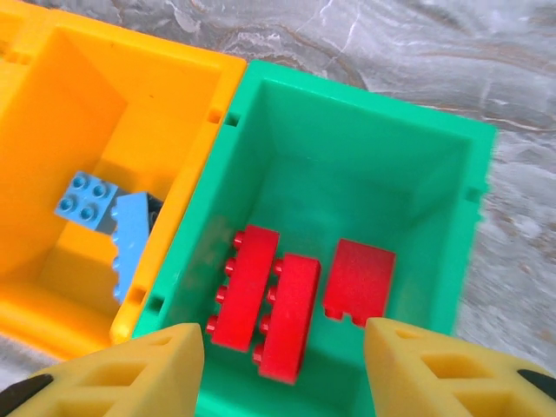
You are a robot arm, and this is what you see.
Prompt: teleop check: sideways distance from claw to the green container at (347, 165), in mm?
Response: 41mm to the right

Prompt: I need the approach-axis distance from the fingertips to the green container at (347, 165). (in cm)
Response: 13.1cm

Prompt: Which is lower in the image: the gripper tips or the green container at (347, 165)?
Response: the gripper tips

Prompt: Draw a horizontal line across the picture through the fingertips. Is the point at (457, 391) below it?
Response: yes

